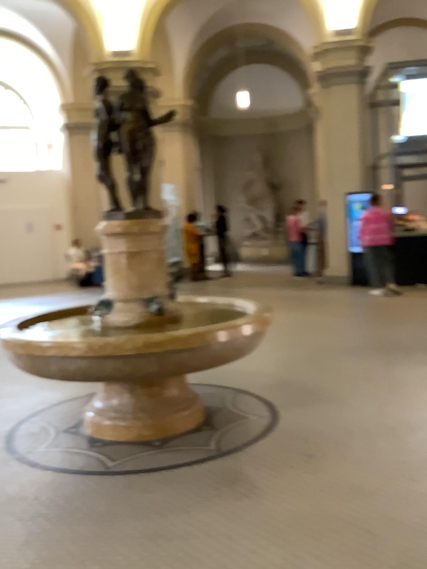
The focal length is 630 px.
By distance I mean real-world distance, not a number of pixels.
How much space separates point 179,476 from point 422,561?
1.45 m

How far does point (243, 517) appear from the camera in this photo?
3125 millimetres

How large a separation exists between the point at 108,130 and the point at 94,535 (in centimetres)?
265

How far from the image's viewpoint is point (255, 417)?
4.52 m

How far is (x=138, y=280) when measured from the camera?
446 cm

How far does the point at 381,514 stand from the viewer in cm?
307

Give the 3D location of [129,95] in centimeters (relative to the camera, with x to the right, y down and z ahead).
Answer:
(-60, -136, 450)

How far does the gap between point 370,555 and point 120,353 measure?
1.73 metres

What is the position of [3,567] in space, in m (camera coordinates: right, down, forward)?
(-0.92, 1.23, 2.81)

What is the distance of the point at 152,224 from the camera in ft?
14.7

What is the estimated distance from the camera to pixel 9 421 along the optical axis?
484cm

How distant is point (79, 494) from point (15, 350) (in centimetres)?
102

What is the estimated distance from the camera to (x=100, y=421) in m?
4.34

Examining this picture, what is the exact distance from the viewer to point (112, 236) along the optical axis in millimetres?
4432

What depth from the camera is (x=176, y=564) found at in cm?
274

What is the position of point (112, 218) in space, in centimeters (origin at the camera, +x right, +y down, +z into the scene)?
(-71, -46, 443)

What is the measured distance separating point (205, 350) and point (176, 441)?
0.73m
